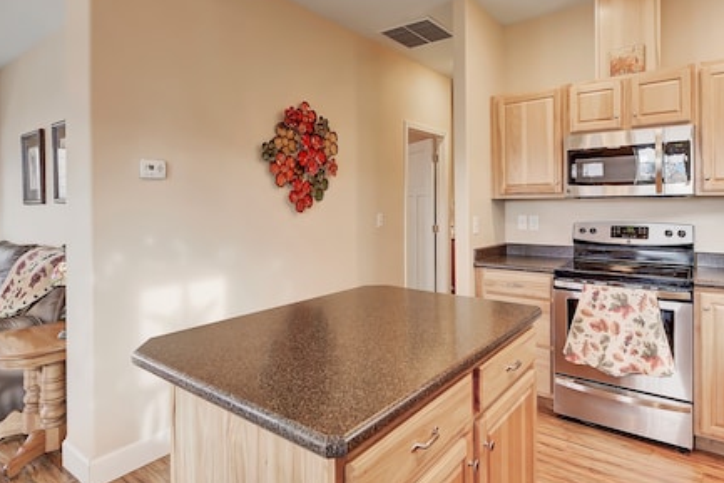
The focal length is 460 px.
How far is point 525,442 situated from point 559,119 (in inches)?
86.4

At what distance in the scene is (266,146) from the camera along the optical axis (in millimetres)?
2953

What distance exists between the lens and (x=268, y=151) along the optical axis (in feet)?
9.69

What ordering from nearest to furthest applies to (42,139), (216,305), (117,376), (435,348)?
(435,348) → (117,376) → (216,305) → (42,139)

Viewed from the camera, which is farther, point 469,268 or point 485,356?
point 469,268

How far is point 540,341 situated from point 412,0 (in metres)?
2.41

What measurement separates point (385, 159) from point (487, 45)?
120cm

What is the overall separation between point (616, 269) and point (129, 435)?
2762 mm

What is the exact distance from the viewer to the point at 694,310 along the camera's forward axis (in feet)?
7.66

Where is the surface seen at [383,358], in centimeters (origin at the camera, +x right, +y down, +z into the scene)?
(6, 30, 120)

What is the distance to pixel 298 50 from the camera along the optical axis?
3.20 metres

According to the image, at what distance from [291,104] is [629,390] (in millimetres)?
2703

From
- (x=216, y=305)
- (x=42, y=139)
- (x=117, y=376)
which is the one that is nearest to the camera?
(x=117, y=376)

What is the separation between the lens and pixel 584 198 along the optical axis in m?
3.06

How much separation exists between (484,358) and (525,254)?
238 cm

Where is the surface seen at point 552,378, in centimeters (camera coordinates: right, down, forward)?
(118, 84, 282)

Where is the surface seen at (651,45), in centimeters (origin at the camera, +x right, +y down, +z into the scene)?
(178, -120, 275)

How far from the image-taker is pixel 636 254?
2.78 m

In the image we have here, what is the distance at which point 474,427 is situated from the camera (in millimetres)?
1276

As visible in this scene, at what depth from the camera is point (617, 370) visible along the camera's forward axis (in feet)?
8.07

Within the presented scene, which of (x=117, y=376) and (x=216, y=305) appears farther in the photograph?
(x=216, y=305)

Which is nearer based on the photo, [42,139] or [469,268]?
[469,268]

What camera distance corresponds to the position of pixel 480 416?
1298mm
